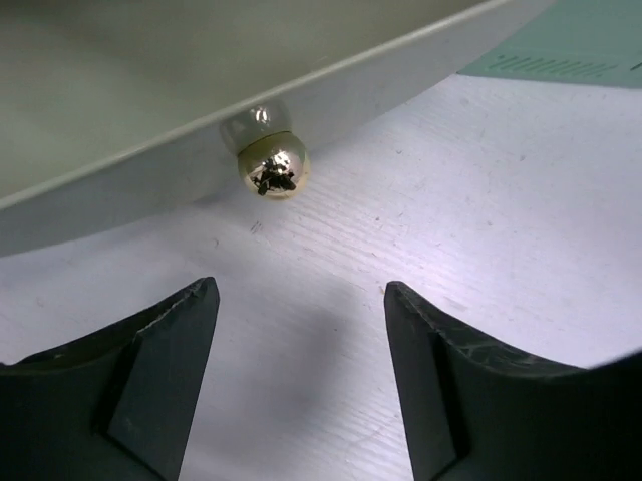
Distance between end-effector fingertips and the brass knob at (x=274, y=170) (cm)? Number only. 5.0
